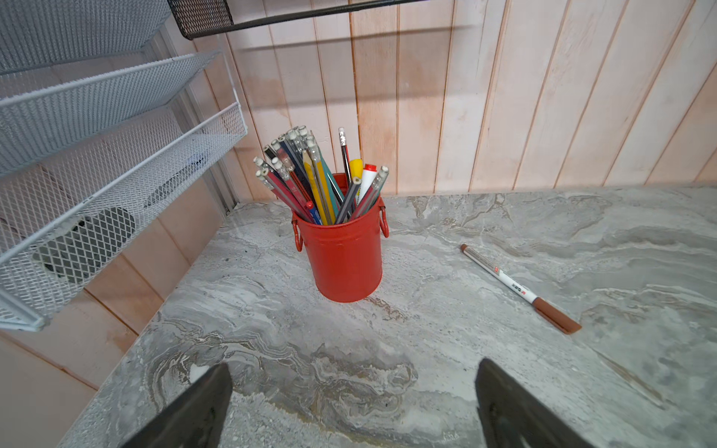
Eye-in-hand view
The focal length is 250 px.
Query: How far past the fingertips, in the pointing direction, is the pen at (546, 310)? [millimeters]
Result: 134 millimeters or so.
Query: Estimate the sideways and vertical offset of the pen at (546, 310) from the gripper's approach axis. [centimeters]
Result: You'd move 20.2 centimeters right and 9.9 centimeters down.
